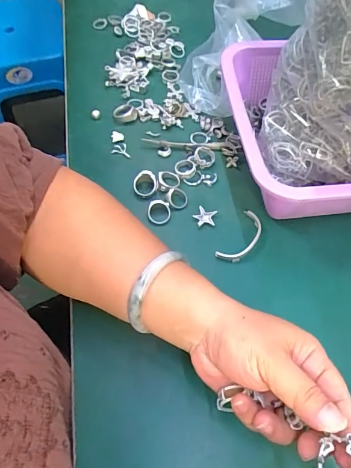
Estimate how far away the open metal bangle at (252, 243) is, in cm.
37.6
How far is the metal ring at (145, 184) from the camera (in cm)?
39.6
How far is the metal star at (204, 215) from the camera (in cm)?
38.6
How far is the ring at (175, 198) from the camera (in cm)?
39.0
